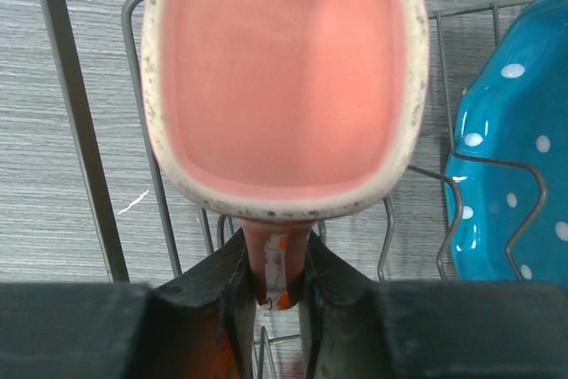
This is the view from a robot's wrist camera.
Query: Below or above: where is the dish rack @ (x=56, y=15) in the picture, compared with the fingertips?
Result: above
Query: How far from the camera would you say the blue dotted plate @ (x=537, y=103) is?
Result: around 5.4 inches
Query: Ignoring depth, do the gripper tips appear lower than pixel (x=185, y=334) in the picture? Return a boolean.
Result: false
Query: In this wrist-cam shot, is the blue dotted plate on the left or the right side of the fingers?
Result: right
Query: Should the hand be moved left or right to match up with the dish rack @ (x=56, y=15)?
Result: left
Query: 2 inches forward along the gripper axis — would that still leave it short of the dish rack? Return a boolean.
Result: true
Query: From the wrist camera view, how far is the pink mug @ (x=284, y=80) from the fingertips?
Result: around 3.3 inches
